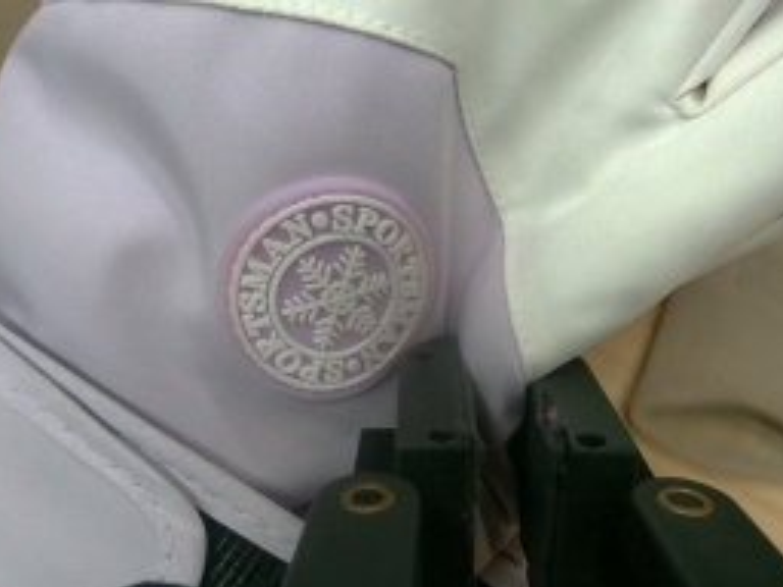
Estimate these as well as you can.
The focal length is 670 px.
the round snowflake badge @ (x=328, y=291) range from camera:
8.9 cm
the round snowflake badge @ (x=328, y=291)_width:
2.6 cm
